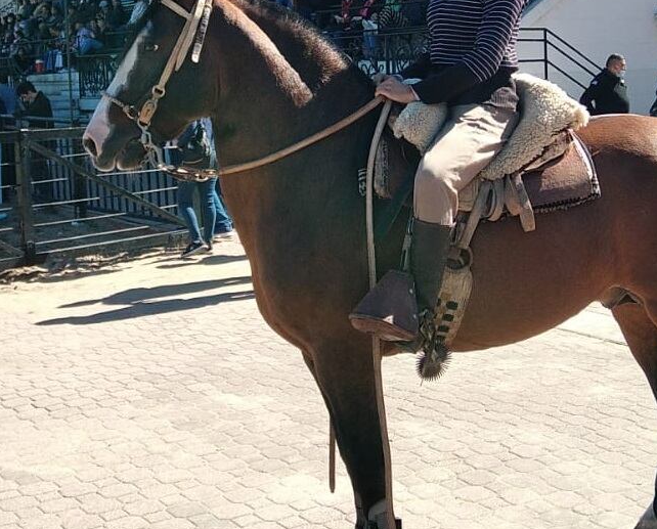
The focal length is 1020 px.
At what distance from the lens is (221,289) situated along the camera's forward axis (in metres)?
10.3

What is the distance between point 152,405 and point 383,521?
304 cm

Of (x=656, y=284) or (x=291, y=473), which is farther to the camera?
(x=291, y=473)

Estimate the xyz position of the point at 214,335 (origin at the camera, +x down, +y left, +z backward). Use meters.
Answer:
(0.59, 0.96, -8.57)

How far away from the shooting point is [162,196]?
533 inches

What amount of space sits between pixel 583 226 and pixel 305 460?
2276mm

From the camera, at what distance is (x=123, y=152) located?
3986 mm

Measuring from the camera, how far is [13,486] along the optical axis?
5.46 metres

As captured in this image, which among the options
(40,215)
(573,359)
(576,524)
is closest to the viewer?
(576,524)

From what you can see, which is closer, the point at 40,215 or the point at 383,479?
the point at 383,479

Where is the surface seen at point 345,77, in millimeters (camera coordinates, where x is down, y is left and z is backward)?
(-770, -69, -4165)

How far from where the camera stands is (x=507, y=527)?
185 inches

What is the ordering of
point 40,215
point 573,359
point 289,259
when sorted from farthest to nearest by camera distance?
1. point 40,215
2. point 573,359
3. point 289,259

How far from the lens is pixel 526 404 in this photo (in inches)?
253

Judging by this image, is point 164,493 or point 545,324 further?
point 164,493

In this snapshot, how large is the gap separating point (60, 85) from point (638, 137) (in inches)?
920

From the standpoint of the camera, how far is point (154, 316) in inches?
366

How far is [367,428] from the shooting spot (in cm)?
402

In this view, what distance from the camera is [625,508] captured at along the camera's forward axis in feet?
16.0

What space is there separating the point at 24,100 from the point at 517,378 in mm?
13398

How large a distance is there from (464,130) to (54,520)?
2.77 meters

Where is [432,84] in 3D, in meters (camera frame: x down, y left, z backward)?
(-0.70, -0.40, -3.93)

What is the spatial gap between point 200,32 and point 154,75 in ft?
0.80
